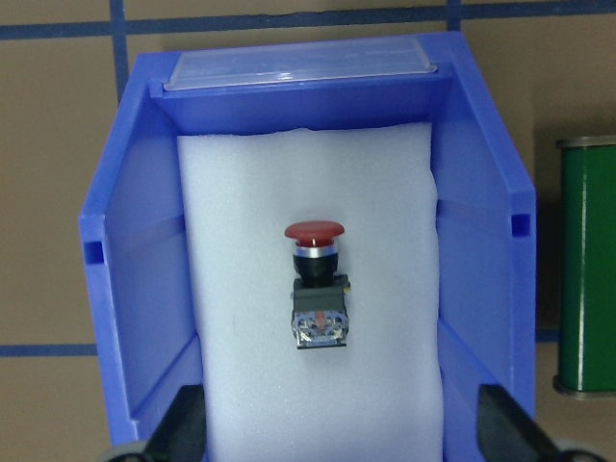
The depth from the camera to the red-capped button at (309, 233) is 27 cm.
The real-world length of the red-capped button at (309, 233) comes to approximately 4 cm.
